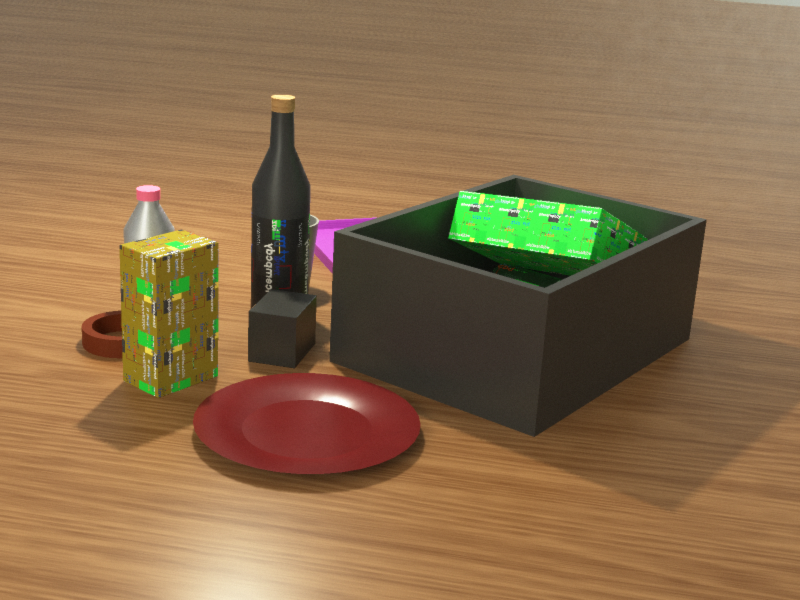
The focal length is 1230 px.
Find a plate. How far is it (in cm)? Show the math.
Location: (306, 423)
Opposite edges: (193, 423), (419, 423)
Apparent size = 419 - 193 = 226 px
Real size ~ 24.5 cm
Distance from the camera = focal length * real size / apparent size = 1230 * 24.5 / 226 = 133.3 cm
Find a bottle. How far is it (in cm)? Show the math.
Location: (280, 211)
Opposite edges: (278, 289), (283, 95)
Apparent size = sqrt((283 - 278)**2 + (289 - 95)**2) = 194 px
Real size ~ 25.1 cm
Distance from the camera = focal length * real size / apparent size = 1230 * 25.1 / 194 = 159.1 cm
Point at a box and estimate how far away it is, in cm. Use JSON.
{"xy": [282, 328], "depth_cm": 148.9}
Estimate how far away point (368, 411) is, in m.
1.387
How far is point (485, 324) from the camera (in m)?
1.366
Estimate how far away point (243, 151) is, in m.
2.515
